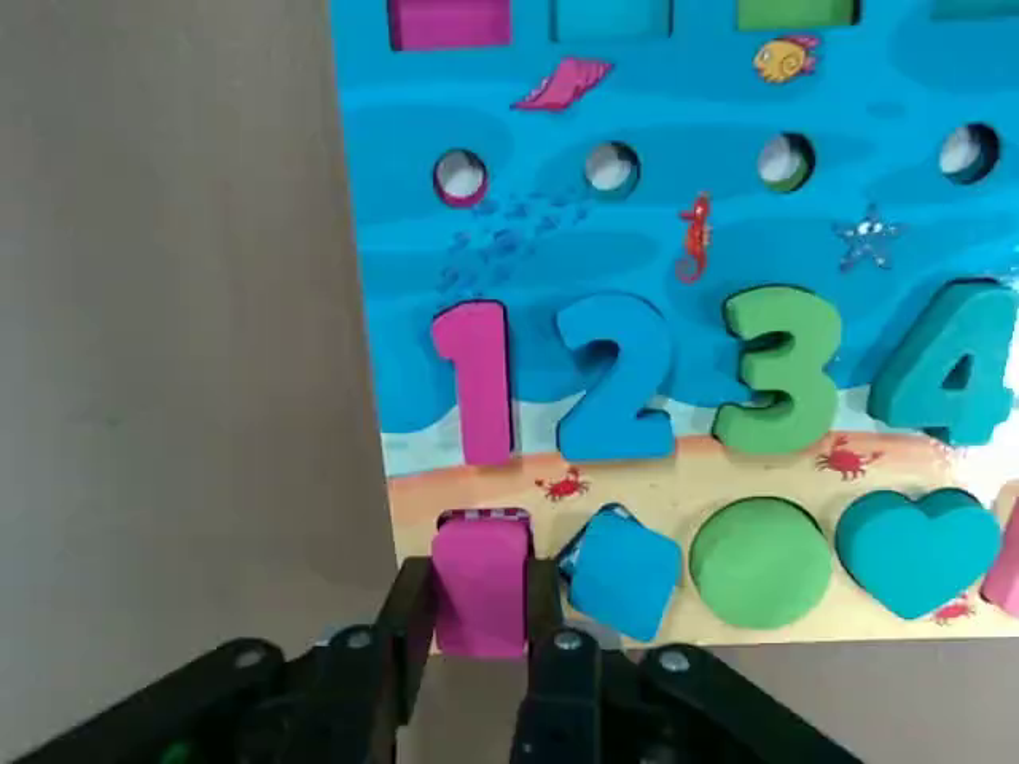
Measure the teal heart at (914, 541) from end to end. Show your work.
True size ≈ 3.5 cm
Edges: (866, 590), (964, 492)
Size in pixels = √((964 - 866)² + (590 - 492)²) = 139 px
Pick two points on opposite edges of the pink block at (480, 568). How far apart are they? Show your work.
True size ≈ 3.5 cm
Edges: (480, 521), (480, 656)
Size in pixels = 656 - 521 = 135 px
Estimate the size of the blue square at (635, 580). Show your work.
True size ≈ 2.6 cm
Edges: (578, 556), (669, 595)
Size in pixels = √((669 - 578)² + (595 - 556)²) = 99 px
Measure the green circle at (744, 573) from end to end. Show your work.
True size ≈ 3.4 cm
Edges: (703, 601), (816, 526)
Size in pixels = √((816 - 703)² + (601 - 526)²) = 136 px
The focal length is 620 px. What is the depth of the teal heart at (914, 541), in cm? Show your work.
Depth = focal length · true size / size in pixels = 620 · 3.5 / 139 = 15.6 cm
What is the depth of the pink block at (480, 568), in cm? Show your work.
Depth = focal length · true size / size in pixels = 620 · 3.5 / 135 = 16.1 cm
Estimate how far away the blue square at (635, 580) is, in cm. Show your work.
Depth = focal length · true size / size in pixels = 620 · 2.6 / 99 = 16.3 cm
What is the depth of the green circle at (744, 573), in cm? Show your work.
Depth = focal length · true size / size in pixels = 620 · 3.4 / 136 = 15.5 cm
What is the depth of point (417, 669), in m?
0.132
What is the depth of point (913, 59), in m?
0.130
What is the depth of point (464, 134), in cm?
13.5
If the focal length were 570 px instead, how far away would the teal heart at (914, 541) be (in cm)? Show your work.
Depth = focal length · true size / size in pixels = 570 · 3.5 / 139 = 14.4 cm
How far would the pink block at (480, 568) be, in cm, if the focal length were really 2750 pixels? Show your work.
Depth = focal length · true size / size in pixels = 2750 · 3.5 / 135 = 71.3 cm
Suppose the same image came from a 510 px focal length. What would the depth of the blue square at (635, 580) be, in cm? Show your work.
Depth = focal length · true size / size in pixels = 510 · 2.6 / 99 = 13.4 cm
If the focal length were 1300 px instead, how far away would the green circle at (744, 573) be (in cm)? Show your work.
Depth = focal length · true size / size in pixels = 1300 · 3.4 / 136 = 32.5 cm
